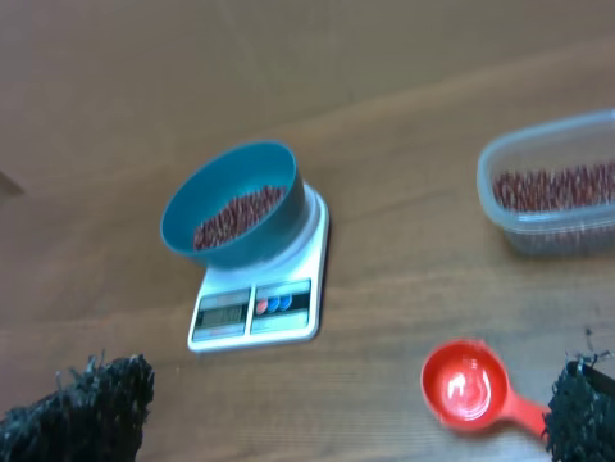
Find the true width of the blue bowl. 16.7 cm
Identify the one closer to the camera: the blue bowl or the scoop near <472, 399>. the scoop
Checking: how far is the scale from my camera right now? 45.1 cm
